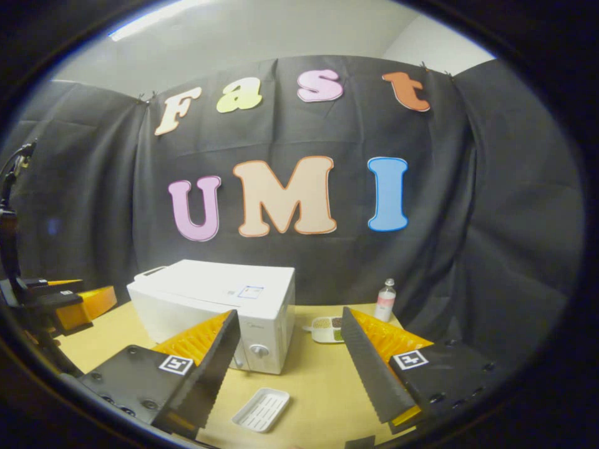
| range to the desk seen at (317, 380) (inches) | 13.3 |
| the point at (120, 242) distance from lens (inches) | 25.9 |
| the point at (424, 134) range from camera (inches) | 23.8 |
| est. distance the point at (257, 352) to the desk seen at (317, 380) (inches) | 7.3 |
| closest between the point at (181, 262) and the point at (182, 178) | point at (181, 262) |
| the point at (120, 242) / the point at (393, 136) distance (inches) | 50.7 |
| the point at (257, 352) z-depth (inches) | 12.7 |
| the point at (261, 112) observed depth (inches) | 26.1 |
